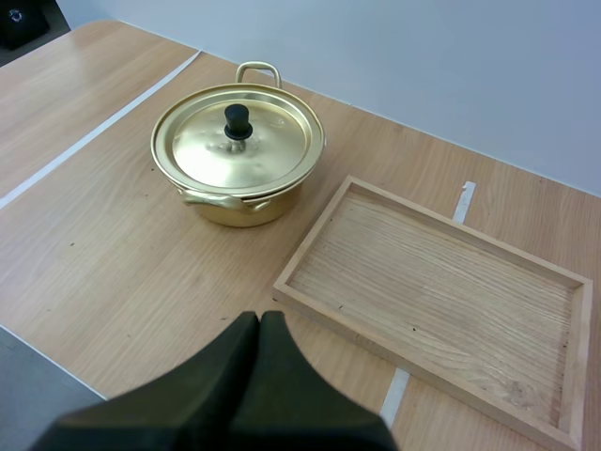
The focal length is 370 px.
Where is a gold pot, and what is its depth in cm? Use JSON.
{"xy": [238, 145], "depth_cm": 35.1}
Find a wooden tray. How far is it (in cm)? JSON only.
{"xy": [479, 317], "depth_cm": 33.3}
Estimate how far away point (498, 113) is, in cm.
42.5
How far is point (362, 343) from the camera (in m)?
0.312
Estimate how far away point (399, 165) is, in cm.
45.3
